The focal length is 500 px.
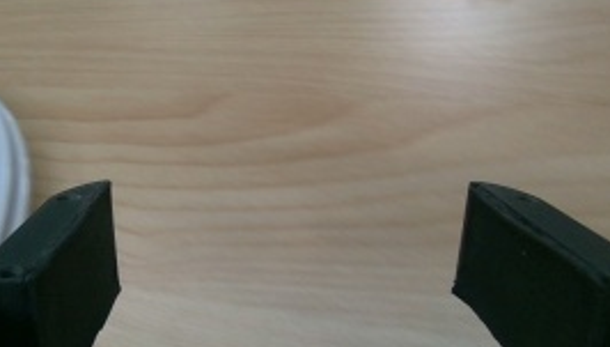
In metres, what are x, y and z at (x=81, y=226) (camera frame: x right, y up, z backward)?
(-0.036, -0.008, -0.077)

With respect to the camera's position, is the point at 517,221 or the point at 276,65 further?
the point at 276,65

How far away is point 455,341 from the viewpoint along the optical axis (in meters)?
0.136

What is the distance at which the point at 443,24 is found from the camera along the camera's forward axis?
21.0 centimetres

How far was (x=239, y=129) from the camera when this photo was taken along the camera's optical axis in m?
0.188

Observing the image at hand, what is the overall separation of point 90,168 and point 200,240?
59 millimetres

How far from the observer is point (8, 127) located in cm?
17.2

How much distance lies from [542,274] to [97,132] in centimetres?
17.1

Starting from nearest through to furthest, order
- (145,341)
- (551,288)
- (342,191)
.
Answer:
(551,288), (145,341), (342,191)

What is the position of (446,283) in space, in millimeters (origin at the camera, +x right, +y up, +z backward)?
(39, -31, -145)

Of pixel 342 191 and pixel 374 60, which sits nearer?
pixel 342 191

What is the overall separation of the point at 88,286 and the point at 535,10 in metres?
0.199

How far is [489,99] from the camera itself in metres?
0.184

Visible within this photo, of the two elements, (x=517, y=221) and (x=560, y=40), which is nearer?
(x=517, y=221)

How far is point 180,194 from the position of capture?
0.173m

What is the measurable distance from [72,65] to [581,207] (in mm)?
211

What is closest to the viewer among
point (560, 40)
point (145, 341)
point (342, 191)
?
point (145, 341)

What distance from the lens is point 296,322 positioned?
5.59 inches

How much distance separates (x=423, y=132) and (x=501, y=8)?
0.073m

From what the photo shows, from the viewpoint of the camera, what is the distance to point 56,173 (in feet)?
0.609

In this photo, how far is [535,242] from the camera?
8.0cm

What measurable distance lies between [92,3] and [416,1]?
0.533 feet

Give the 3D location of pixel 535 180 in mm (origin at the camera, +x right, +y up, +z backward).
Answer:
(70, -2, -162)
